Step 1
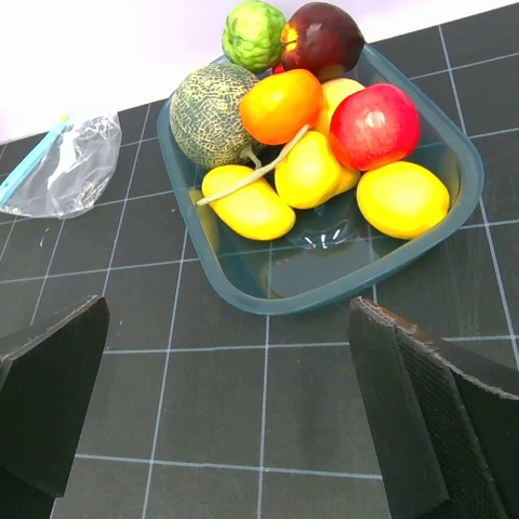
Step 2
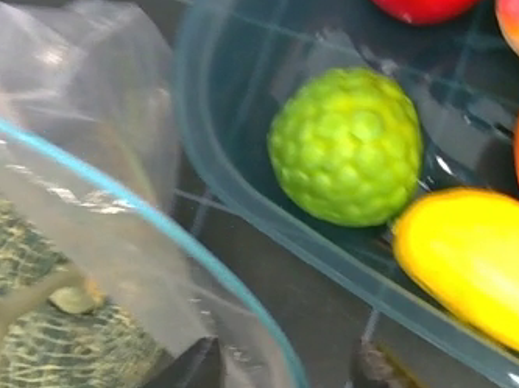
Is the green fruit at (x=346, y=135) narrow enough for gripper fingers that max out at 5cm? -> no
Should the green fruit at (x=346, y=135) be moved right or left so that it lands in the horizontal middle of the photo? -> left
